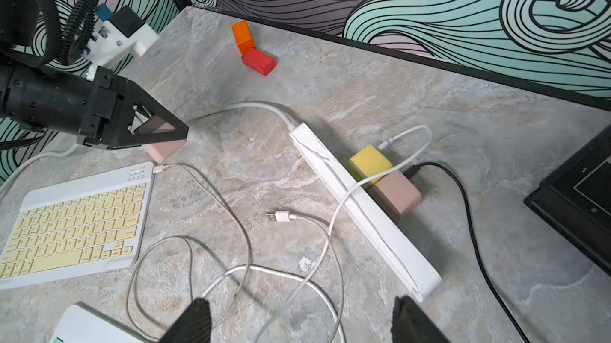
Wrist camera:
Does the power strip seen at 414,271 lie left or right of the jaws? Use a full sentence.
Relative to my fingers, the power strip seen at 414,271 is on my right.
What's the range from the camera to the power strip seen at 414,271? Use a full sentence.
The camera depth at the power strip seen at 414,271 is 10.2 inches.
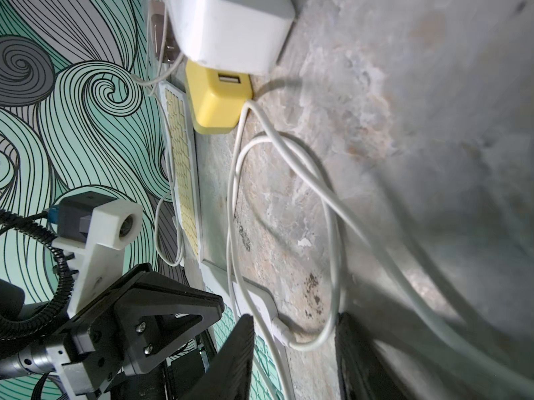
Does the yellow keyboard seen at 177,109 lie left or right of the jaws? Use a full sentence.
Relative to my fingers, the yellow keyboard is on my left.
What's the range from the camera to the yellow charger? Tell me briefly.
The camera depth at the yellow charger is 4.7 inches.
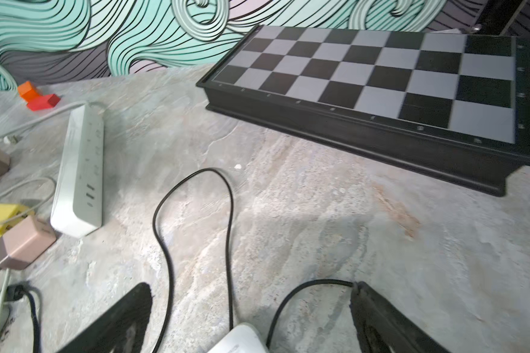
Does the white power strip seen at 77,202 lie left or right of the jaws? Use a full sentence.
Relative to my fingers, the white power strip seen at 77,202 is on my left.
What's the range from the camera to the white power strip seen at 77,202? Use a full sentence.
The camera depth at the white power strip seen at 77,202 is 9.1 inches.
